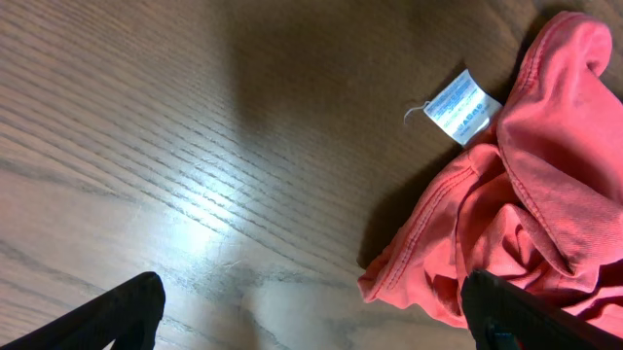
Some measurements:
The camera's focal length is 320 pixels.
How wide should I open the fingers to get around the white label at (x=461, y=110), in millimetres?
32
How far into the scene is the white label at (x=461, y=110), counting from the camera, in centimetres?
18.9
